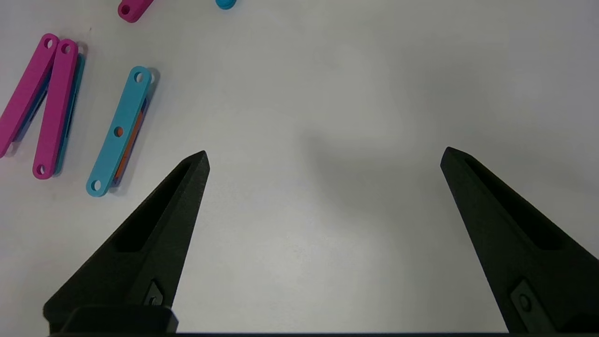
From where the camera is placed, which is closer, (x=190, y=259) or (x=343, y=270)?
(x=343, y=270)

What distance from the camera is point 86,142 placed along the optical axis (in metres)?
0.278

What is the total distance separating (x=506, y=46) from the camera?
0.724 feet

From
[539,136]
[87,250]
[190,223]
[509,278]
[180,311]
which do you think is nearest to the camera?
[509,278]

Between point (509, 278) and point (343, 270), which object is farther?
point (343, 270)

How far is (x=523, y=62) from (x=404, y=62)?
83 mm

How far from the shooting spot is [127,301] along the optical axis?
0.214ft

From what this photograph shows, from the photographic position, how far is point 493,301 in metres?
0.210

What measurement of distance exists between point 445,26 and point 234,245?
0.236m

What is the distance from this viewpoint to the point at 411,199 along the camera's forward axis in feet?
0.737

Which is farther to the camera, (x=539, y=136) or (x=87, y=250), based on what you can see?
(x=87, y=250)

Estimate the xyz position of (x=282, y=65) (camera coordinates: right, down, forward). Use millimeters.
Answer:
(-16, -88, 249)

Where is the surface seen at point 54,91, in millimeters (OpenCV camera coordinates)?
(-224, -74, 273)

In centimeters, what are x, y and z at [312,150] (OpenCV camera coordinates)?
(0.9, -1.8, 24.0)

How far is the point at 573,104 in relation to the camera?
0.691 feet

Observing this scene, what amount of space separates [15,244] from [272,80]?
0.287m

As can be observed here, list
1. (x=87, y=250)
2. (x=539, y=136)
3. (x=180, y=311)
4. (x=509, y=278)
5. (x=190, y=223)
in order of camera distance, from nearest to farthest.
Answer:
1. (x=509, y=278)
2. (x=190, y=223)
3. (x=539, y=136)
4. (x=180, y=311)
5. (x=87, y=250)

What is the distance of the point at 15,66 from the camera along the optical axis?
29.7 cm

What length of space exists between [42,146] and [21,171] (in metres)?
0.044

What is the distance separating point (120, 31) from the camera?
27.9 cm

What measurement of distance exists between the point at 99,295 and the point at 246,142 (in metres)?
0.192

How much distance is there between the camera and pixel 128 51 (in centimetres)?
27.6

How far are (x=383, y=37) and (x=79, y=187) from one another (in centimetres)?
29.5
